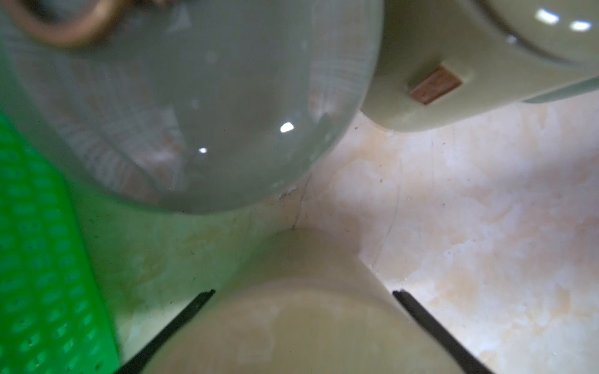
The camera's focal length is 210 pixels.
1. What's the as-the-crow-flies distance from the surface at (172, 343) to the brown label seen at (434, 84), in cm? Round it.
10
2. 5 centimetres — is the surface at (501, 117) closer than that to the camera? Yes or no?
no
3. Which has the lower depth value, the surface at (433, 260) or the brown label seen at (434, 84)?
brown label seen at (434, 84)
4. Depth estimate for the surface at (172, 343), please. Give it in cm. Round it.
5
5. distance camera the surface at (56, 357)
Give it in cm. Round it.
8
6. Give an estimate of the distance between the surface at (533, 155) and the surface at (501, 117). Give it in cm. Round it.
3
